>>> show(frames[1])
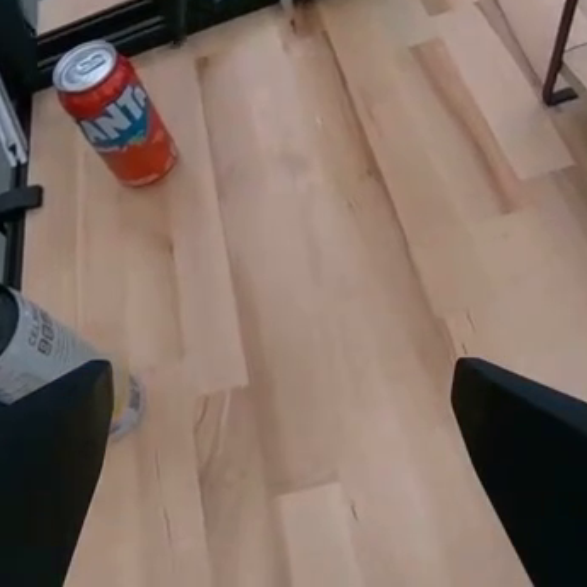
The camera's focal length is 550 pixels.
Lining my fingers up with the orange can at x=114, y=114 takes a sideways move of 4.3 inches to the left.
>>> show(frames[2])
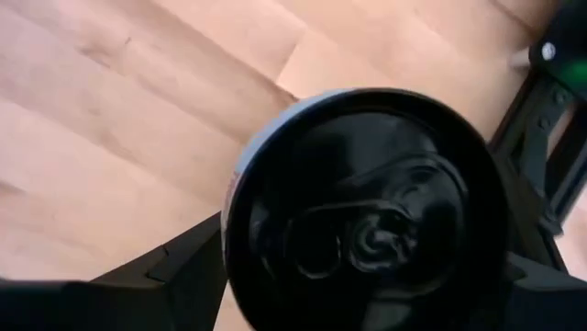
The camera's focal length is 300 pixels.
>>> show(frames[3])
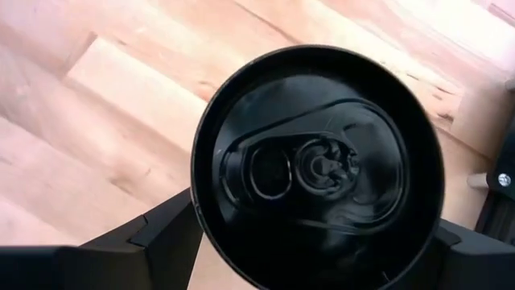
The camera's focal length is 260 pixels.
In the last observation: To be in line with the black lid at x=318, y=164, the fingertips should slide 0.4 inches to the right.
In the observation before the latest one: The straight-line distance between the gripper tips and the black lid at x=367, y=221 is 1.1 inches.
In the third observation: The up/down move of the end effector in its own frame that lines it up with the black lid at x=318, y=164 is 0.8 inches up.
